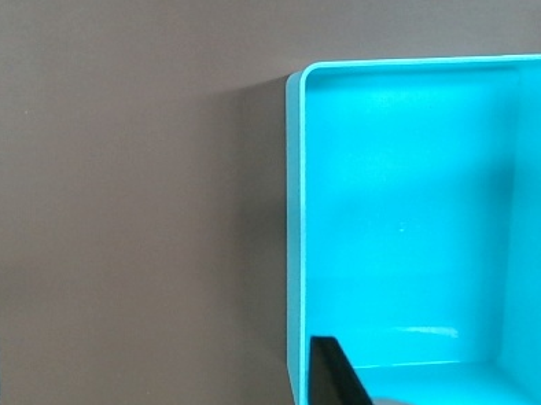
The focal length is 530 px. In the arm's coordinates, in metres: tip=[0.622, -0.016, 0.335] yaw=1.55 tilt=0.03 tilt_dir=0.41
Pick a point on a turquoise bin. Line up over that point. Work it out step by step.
Turquoise bin: pixel (446, 179)
Going straight down, the gripper lands at: (173, 167)
Offset right in the picture ≈ 0.259 m
Offset up in the picture ≈ -0.016 m
Picture right, in the arm's axes = (cos(yaw), sin(yaw)) = (cos(1.55), sin(1.55)) = (0.021, 1.000)
Picture up, in the arm's axes = (-sin(yaw), cos(yaw)) = (-1.000, 0.021)
Move = offset right · picture right + offset up · picture up = 0.259 · (0.021, 1.000) + (-0.016) · (-1.000, 0.021) = (0.021, 0.259) m
New position = tip + move = (0.622, -0.016) + (0.021, 0.259) = (0.643, 0.243) m
Length of the move = √(0.021² + 0.259²) = 0.260 m
Lined up already (within 0.02 m)? 0.260 ≥ 0.02, so no
